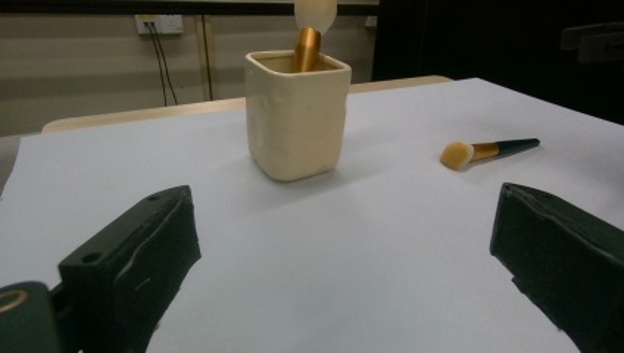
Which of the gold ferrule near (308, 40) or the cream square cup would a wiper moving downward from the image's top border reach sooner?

the gold ferrule

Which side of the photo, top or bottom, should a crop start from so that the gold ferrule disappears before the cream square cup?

top

